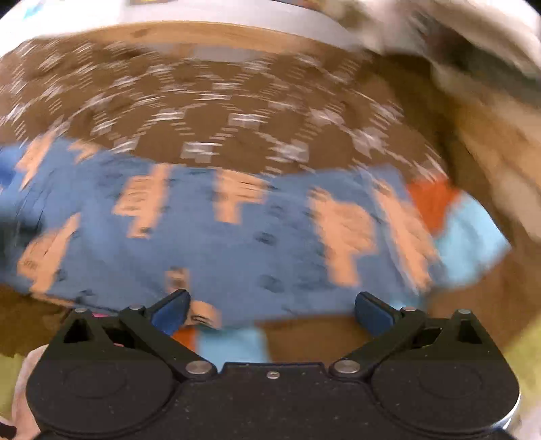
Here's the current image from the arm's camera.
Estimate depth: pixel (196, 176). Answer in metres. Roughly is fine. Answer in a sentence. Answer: The distance between the lens and pixel (196, 176) is 0.24 m.
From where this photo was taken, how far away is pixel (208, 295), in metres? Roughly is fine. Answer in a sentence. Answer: The range from the camera to pixel (208, 295) is 0.16 m.
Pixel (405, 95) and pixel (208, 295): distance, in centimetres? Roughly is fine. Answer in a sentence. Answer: Measured in 3D, the distance from pixel (405, 95) to pixel (208, 295) is 41 cm.
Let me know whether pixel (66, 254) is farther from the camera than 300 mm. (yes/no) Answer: No
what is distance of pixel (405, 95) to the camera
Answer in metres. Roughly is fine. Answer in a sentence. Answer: The camera is separated from pixel (405, 95) by 0.33 m.
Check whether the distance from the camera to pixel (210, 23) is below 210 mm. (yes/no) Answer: No
